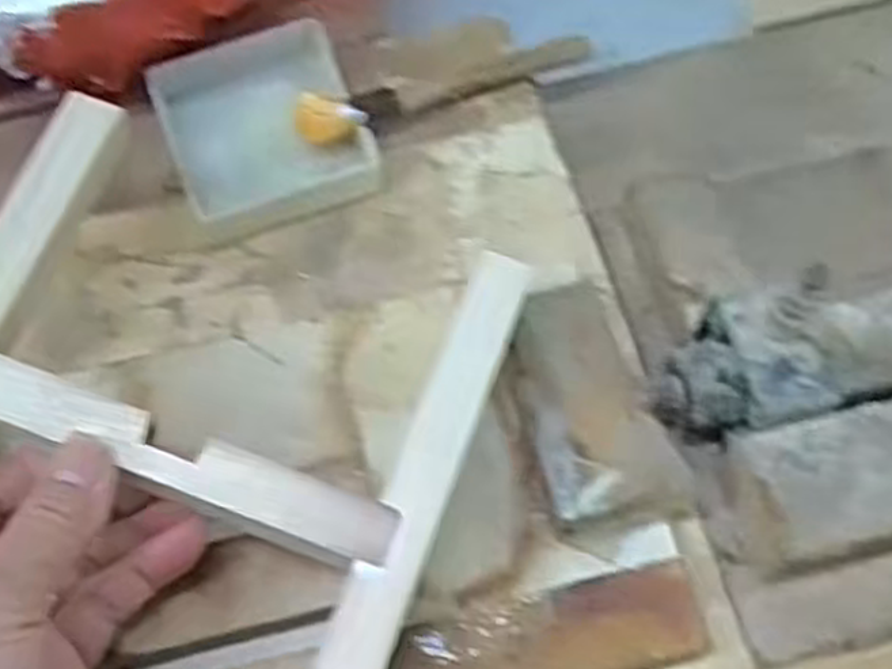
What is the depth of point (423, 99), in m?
0.404
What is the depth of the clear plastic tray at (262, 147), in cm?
41.0
